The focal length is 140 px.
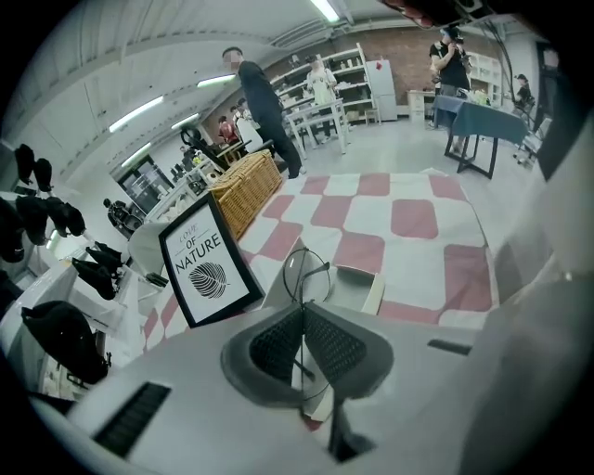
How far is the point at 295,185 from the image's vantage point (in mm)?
365

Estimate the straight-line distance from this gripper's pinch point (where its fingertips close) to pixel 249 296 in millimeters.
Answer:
114

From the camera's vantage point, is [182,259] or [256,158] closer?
[182,259]

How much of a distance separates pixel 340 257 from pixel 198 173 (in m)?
4.959

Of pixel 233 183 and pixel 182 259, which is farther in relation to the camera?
pixel 233 183

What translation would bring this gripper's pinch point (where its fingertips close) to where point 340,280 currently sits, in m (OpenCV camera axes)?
(0.045, 0.004, 0.060)

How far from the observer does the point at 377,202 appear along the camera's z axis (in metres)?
0.228

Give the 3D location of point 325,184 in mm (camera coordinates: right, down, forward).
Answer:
(63, -122, 318)

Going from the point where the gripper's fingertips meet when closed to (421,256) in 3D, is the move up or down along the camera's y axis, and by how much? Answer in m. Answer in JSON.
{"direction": "up", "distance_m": 0.026}

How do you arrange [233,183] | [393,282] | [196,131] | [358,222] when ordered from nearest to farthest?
[393,282] < [358,222] < [233,183] < [196,131]

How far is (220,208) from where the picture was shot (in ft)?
0.728

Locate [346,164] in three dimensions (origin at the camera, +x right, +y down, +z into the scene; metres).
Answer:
(0.635, -0.943, 1.695)

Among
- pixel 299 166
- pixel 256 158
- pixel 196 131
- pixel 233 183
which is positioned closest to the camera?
pixel 233 183

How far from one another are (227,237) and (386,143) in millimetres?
2645

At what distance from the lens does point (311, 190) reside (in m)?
0.323

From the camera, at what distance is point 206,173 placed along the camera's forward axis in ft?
11.198

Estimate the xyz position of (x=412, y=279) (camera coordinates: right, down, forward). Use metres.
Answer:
(0.135, 0.053, 0.136)

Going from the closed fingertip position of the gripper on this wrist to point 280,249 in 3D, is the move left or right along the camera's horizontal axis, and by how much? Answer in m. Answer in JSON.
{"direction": "left", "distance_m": 0.040}

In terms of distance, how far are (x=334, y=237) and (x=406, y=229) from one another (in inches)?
4.38

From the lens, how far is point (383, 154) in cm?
159.5

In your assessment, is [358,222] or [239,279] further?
[358,222]

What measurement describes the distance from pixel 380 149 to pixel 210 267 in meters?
2.409

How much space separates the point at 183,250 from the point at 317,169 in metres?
1.984

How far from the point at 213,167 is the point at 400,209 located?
469.1 cm

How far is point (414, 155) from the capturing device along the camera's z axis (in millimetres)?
1369

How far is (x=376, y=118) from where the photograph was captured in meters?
2.570

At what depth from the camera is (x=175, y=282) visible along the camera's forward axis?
194mm
